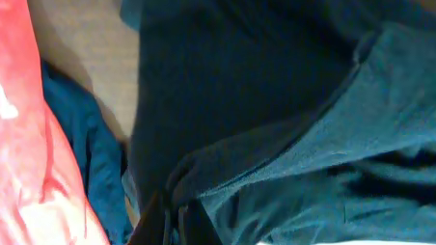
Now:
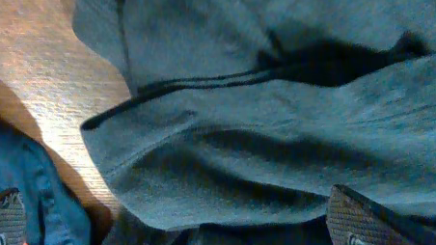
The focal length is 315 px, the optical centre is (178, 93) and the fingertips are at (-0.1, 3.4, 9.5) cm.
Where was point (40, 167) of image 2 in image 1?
[91, 110]
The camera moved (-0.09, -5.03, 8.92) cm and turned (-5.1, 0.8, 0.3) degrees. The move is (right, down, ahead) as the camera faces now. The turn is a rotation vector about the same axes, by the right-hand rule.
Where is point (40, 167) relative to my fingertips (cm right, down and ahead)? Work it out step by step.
In image 1: (91, 110)
Lens distortion: small
Without the rotation = (91, 110) rotated by (5.1, -0.8, -0.3) degrees = (86, 82)
Parallax in y = 82 - 167 = -85 px
Pixels from centre = 82 - 93 = -11 px
Depth = (focal length * move down - pixels from centre * move ahead) / parallax = (315 * (-5.03) - (-11) * 8.92) / (-85) = (-1584.45 - (-98.12)) / (-85) = -1486.33 / (-85) = 17.5 cm
Right of the camera = (x - centre x) * depth / focal length = (40 - 178) * 17.5 / 315 = -7.7 cm
Down from the camera = (y - centre y) * depth / focal length = (167 - 93) * 17.5 / 315 = 4.1 cm
Offset = (right, down, depth) - fingertips = (-7.7, 4.1, 17.5) - (-0.1, 3.4, 9.5) = (-7.6, 0.7, 8.0) cm
Between the fingers? no
